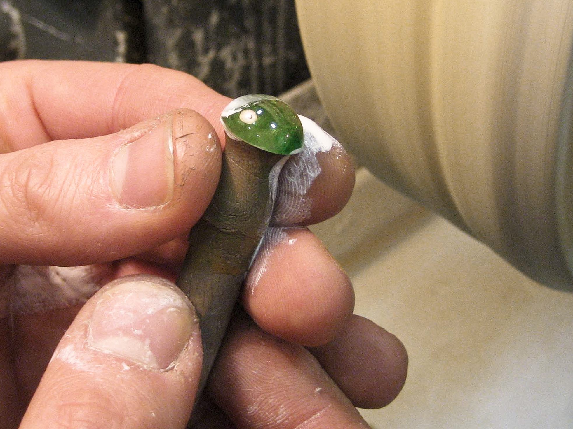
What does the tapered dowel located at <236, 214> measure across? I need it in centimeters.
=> approximately 1.0 cm
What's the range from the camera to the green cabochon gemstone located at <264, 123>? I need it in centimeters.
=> approximately 18.4 cm
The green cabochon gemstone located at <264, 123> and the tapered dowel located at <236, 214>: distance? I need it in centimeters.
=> approximately 1.8 cm
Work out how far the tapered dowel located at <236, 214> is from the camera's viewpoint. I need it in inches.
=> approximately 7.6 in
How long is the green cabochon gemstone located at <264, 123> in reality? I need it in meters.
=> approximately 0.013 m
